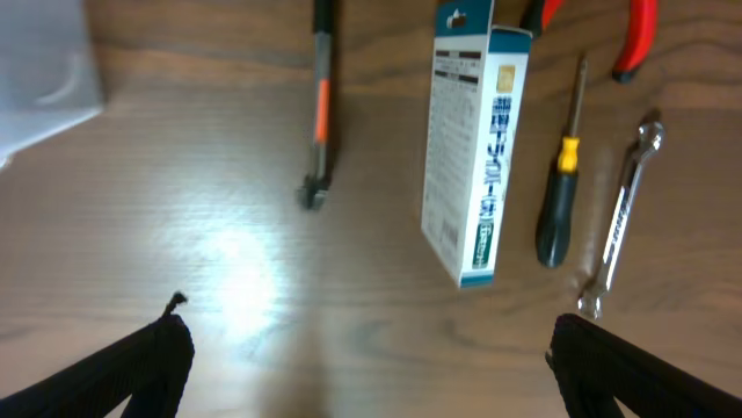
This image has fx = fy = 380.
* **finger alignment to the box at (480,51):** 5.1 cm right and 6.5 cm up
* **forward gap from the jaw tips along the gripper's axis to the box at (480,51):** 11.3 cm
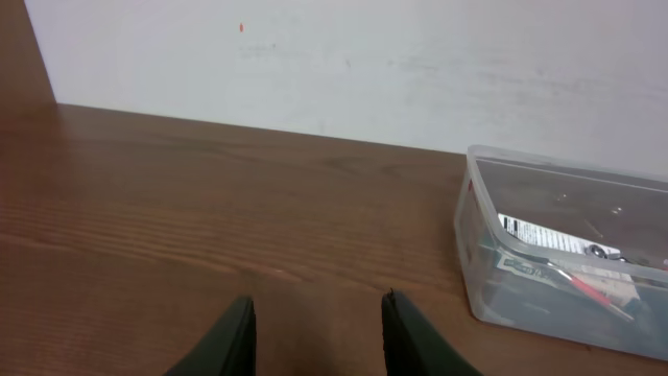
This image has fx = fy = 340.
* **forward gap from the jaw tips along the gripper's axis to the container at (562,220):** 28.9 cm
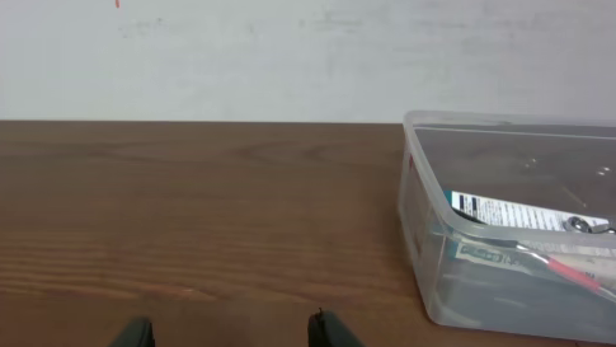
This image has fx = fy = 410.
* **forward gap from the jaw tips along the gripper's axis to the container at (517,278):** 13.5 cm
